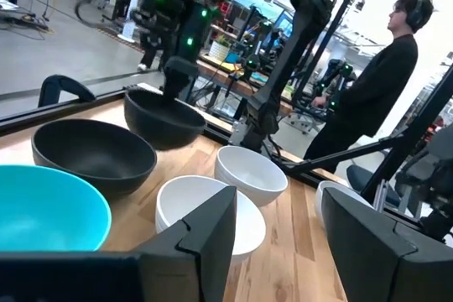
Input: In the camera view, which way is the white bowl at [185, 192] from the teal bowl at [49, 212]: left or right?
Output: right
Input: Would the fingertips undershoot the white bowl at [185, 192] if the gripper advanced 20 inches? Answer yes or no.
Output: no
